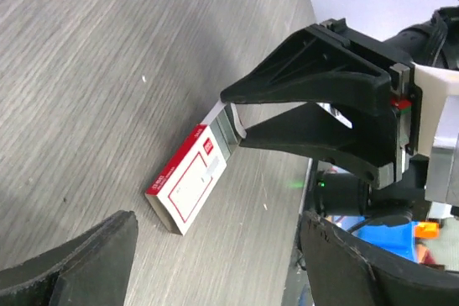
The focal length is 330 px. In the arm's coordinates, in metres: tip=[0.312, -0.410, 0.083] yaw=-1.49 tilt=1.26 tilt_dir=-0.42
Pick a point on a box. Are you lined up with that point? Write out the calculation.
Box: pixel (178, 193)
Going straight down, the gripper lands at: (120, 218)
Offset right in the image ~ 0.033 m
Offset up in the image ~ 0.015 m
Image right, in the arm's axes = (cos(yaw), sin(yaw)) = (cos(-1.49), sin(-1.49)) = (0.081, -0.997)
Image up, in the arm's axes = (-sin(yaw), cos(yaw)) = (0.997, 0.081)
Move = offset right * image right + offset up * image up = 0.033 * (0.081, -0.997) + 0.015 * (0.997, 0.081) = (0.018, -0.032) m
Target = tip + move = (0.312, -0.410) + (0.018, -0.032) = (0.330, -0.442) m
Distance to move = sqrt(0.018**2 + (-0.032)**2) = 0.037 m
Lined up (within 0.02 m)? 0.037 >= 0.02, so no
